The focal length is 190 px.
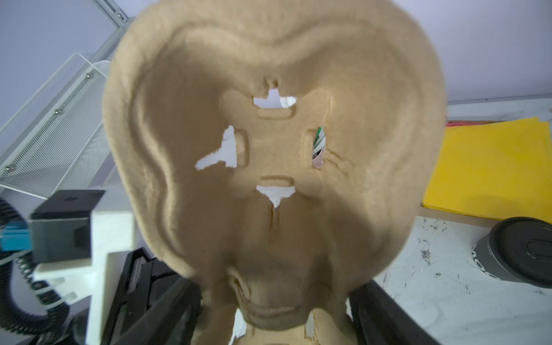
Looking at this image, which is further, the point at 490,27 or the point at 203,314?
the point at 490,27

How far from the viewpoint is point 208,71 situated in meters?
0.06

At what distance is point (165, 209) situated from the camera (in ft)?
0.24

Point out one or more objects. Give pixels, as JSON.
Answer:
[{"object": "brown pulp cup carrier", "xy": [269, 149]}]

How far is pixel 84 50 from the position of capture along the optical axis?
1.667 feet

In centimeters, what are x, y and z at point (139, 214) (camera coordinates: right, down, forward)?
(-4.8, 1.6, 7.0)

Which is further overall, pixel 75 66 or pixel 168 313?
pixel 75 66

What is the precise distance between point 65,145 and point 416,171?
26.54 inches

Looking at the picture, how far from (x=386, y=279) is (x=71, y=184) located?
0.67m

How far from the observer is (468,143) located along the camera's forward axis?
0.42m

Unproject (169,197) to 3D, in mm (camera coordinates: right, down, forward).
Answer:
(-39, 11, 72)

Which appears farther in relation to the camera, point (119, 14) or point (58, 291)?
point (119, 14)

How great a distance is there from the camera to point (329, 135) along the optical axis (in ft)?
0.26

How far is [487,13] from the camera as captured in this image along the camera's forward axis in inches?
14.77

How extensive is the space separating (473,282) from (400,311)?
0.47 metres

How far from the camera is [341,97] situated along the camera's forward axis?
68 millimetres

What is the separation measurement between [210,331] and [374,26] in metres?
0.12

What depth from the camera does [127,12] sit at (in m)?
0.55
